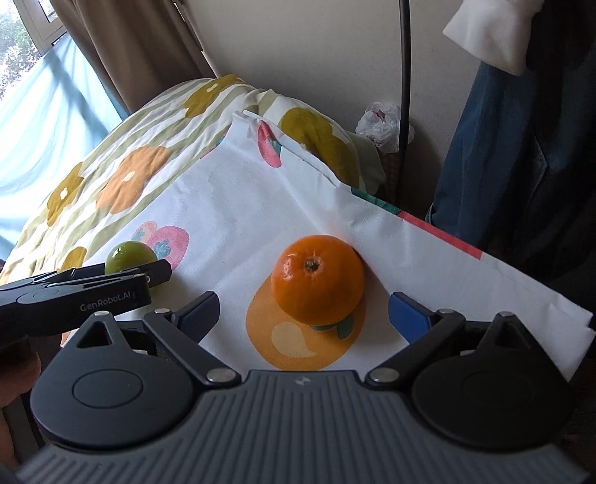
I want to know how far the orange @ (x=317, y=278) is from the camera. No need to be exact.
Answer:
154 millimetres
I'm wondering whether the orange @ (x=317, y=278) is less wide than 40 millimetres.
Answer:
nope
